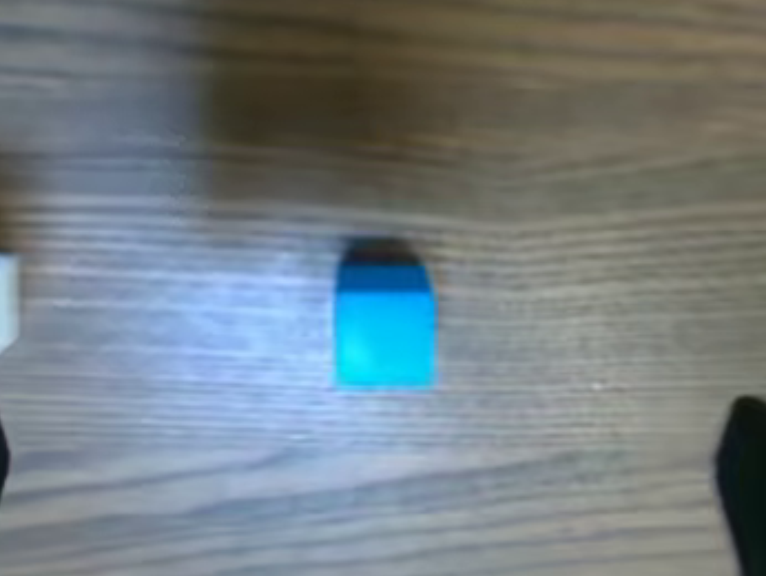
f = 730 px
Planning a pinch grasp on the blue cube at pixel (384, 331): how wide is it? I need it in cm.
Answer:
Maybe 2.5cm.
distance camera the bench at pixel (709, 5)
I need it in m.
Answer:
Close to 0.198m.
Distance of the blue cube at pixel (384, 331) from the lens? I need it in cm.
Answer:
18.6cm from the camera.
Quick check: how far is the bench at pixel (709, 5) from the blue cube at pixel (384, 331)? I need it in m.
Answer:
That's roughly 0.126m.
